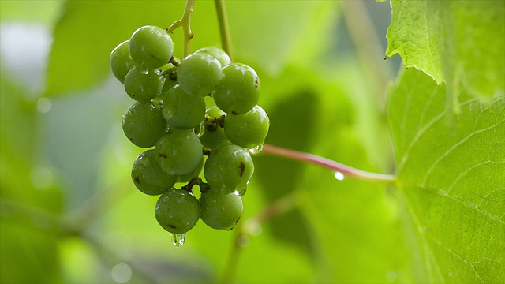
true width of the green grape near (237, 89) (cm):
1.6
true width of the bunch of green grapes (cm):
4.3
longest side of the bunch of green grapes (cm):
6.6
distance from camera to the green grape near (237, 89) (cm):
27.8
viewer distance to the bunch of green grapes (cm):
28.4
